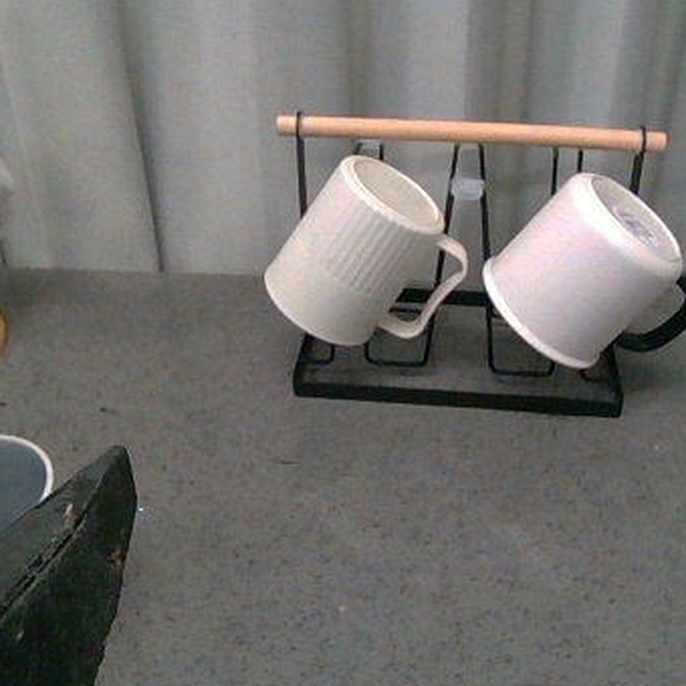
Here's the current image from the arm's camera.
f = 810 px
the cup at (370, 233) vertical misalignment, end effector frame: down 0.139 metres
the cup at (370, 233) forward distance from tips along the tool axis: 0.350 metres
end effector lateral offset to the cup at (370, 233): left 0.017 metres
